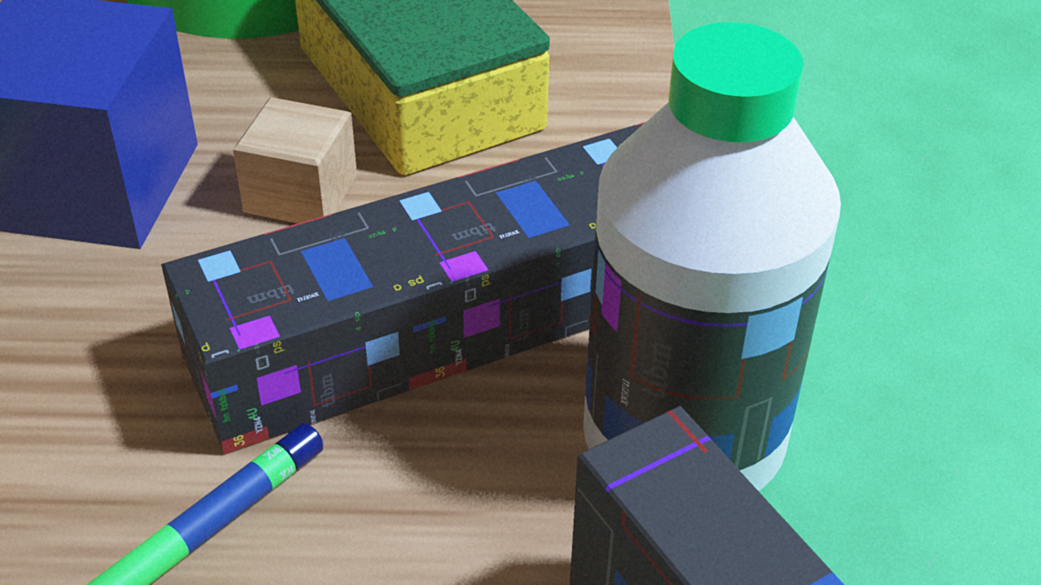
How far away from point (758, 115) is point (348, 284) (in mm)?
138

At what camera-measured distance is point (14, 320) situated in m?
0.44

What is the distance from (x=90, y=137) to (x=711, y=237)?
0.699 feet

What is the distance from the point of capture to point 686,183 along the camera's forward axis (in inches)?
12.86

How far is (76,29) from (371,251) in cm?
13.6

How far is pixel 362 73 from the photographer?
493 mm

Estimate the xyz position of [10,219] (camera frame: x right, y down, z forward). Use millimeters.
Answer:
(-171, -24, 468)

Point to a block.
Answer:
(295, 161)

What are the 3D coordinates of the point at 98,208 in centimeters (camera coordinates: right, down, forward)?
(-13.9, -2.8, 45.7)

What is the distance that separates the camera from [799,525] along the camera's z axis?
15.38 inches

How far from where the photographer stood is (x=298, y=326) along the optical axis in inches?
15.21

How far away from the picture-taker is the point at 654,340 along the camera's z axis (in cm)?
35.0

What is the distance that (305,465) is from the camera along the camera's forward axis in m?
0.40

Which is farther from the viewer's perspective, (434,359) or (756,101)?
(434,359)

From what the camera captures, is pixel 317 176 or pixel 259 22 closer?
pixel 317 176

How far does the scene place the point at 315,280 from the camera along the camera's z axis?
0.40 m

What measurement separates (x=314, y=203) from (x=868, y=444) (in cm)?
19.5

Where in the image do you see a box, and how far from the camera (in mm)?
[389,292], 396 mm

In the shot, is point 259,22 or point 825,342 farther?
point 259,22
